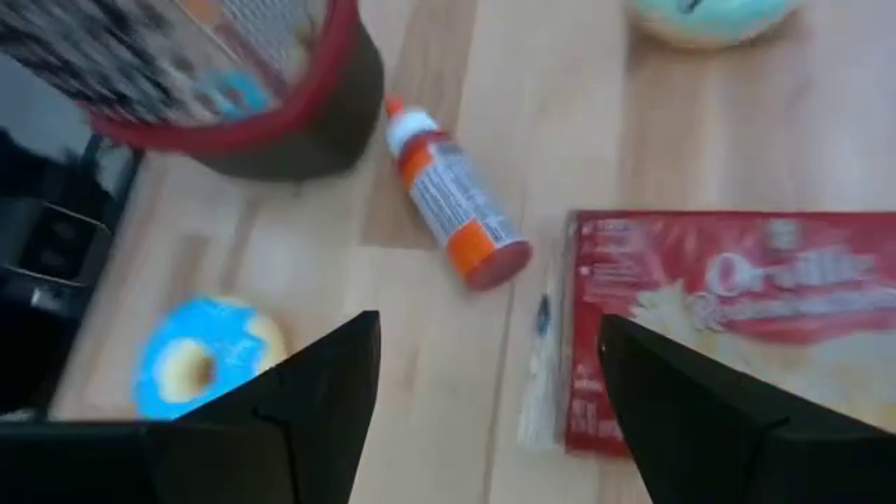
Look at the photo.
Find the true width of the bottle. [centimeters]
3.2
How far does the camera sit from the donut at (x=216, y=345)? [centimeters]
22.9
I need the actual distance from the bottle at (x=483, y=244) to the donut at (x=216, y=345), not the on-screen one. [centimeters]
14.5
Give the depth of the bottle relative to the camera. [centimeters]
19.6
